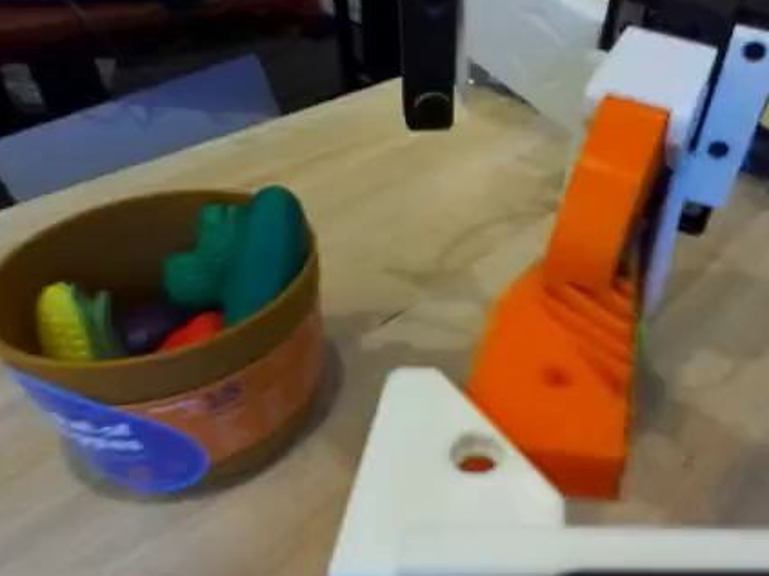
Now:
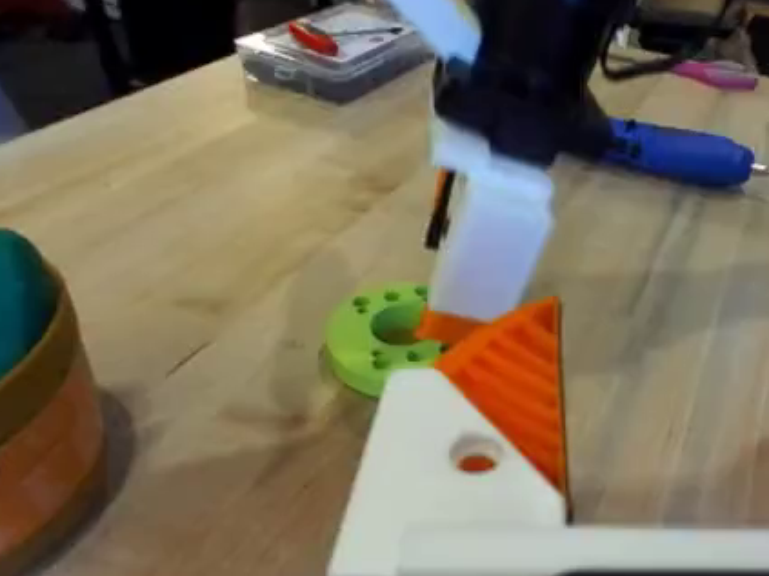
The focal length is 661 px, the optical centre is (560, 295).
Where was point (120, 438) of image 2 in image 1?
[332, 376]
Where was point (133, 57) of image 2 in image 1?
[365, 56]
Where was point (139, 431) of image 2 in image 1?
[345, 373]
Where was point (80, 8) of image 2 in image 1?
[330, 11]
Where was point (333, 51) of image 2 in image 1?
hidden
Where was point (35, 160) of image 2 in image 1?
[291, 137]
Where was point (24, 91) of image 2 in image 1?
[279, 79]
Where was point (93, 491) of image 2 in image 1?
[307, 415]
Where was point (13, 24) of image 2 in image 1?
[278, 23]
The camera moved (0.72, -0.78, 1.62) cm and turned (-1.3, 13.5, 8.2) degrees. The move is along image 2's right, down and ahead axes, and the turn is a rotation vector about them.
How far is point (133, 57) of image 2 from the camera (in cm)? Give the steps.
In image 1: (365, 56)
Lens distortion: small
With the camera's turn undone = (365, 56) rotated by (1.3, -13.5, -8.2) degrees = (138, 57)
Shift in x = 138 - 133 = 5 px, too small to triangulate
Depth: about 234.2 cm
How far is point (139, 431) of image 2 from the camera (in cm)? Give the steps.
In image 1: (345, 373)
Lens distortion: small
With the camera's turn undone = (345, 373) rotated by (1.3, -13.5, -8.2) degrees = (171, 411)
Shift in x = 171 - 139 = 32 px
Pixels from centre = 171 - 560 = -389 px
Depth = (focal length * move right - pixels from centre * move ahead) / shift = (661 * 0.72 - (-389) * 1.62) / 32 = (475.92 - (-630.18)) / 32 = 1106.1 / 32 = 34.6 cm
